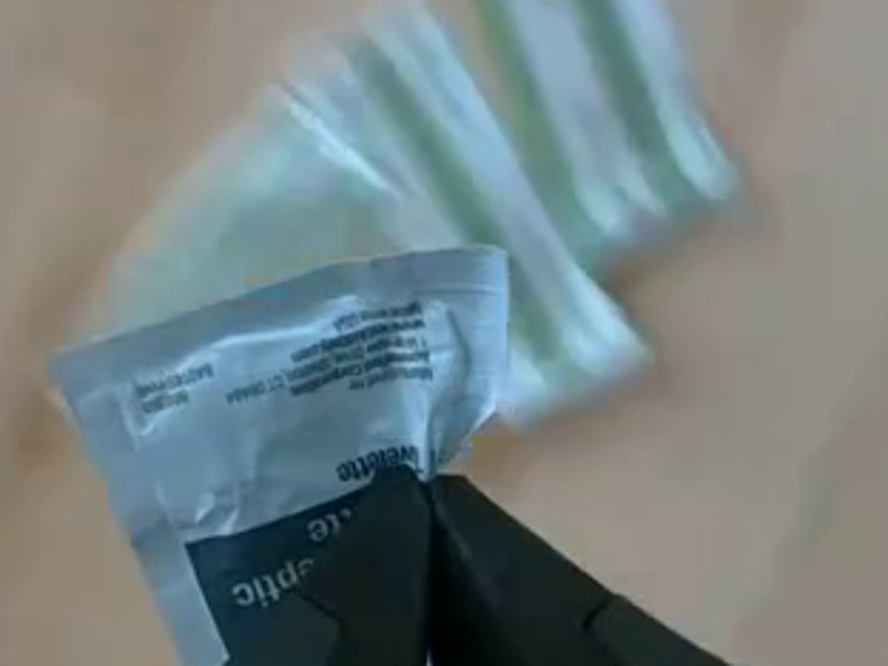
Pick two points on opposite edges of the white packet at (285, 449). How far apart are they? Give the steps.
True size ≈ 4.8 cm
Edges: (123, 520), (505, 355)
Apparent size = √((505 - 123)² + (520 - 355)²) = 416 px
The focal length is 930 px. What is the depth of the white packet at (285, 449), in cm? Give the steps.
Distance from the camera = focal length × true size / apparent size = 930 × 4.8 / 416 = 10.7 cm
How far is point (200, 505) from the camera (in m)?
0.106
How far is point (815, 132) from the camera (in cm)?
18.7
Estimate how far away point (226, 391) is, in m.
0.105
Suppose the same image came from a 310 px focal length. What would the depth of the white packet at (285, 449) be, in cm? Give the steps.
Distance from the camera = focal length × true size / apparent size = 310 × 4.8 / 416 = 3.6 cm
